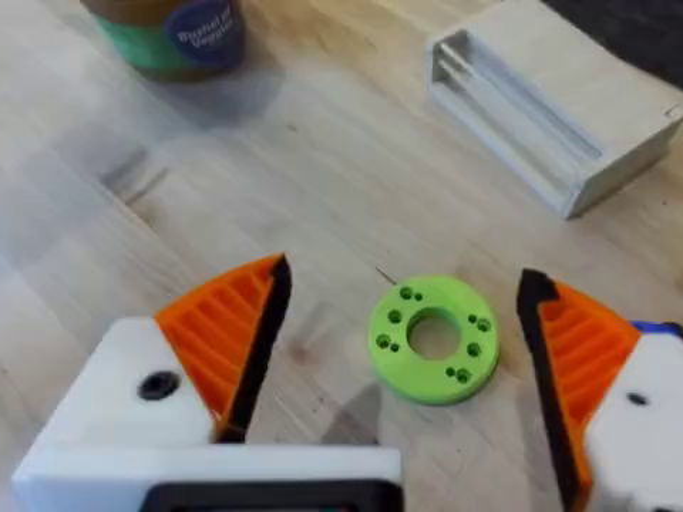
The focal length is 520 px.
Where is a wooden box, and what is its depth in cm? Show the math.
Pixel: (565, 111)
Endpoints: (495, 152), (596, 44)
Span in pixels = sqrt((596 - 495)**2 + (152 - 44)**2) = 148 px
True span ~ 11.9 cm
Depth = focal length * true span / span in pixels = 520 * 11.9 / 148 = 41.8 cm
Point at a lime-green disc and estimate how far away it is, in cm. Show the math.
Pixel: (436, 381)
Endpoints: (369, 347), (496, 333)
Span in pixels = sqrt((496 - 369)**2 + (347 - 333)**2) = 128 px
True span ~ 8.5 cm
Depth = focal length * true span / span in pixels = 520 * 8.5 / 128 = 34.5 cm
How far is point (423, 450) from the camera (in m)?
0.334
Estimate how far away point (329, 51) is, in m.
0.509
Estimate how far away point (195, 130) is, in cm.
46.5
